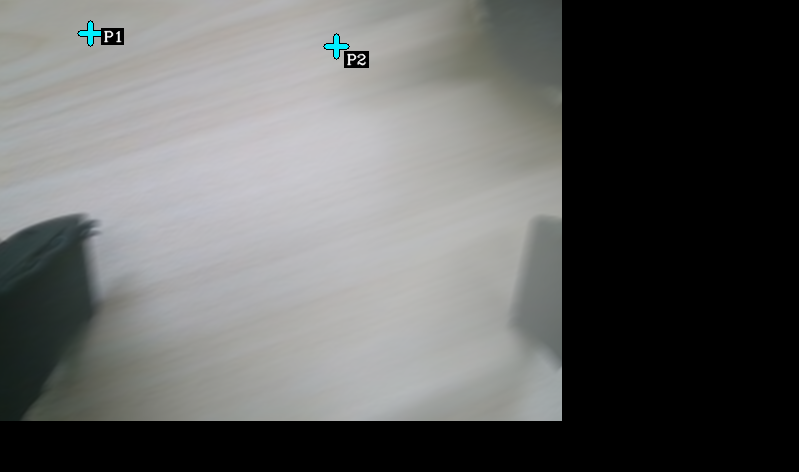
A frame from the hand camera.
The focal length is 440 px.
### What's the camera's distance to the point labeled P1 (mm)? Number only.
133

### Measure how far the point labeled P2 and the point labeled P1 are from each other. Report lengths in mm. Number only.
75

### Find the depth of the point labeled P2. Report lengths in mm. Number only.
134

